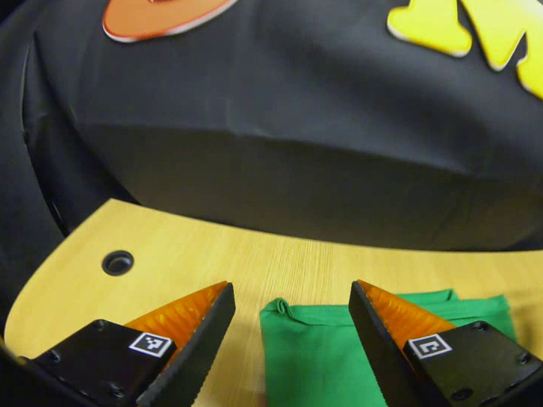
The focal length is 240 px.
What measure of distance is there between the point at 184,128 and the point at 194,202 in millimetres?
138

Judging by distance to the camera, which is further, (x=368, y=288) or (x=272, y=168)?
(x=272, y=168)

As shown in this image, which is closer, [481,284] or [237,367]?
[237,367]

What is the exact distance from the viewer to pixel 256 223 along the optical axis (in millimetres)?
372

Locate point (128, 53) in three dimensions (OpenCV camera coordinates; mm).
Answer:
(-209, -227, 221)

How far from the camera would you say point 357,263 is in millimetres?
328

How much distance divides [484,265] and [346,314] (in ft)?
1.018

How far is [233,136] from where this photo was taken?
0.277m

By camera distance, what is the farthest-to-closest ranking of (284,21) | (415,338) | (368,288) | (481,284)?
(481,284)
(284,21)
(368,288)
(415,338)

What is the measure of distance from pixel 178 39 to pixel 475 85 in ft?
1.201

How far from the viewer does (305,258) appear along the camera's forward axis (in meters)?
0.335

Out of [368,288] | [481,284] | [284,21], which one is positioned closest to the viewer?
[368,288]

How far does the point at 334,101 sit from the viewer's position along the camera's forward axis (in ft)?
0.755

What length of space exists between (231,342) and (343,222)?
0.237m

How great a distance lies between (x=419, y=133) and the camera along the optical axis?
0.227 m

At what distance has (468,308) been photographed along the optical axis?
21.7 centimetres

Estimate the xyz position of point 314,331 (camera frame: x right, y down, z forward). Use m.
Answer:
(0.042, 0.162, 0.226)

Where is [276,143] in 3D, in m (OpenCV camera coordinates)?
(0.005, -0.080, 0.272)

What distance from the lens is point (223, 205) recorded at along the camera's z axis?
0.359 m

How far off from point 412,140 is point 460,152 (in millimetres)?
74

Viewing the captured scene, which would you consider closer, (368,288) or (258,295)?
(368,288)

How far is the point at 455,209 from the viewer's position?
0.918 ft

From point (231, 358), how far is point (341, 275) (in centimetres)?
19.2
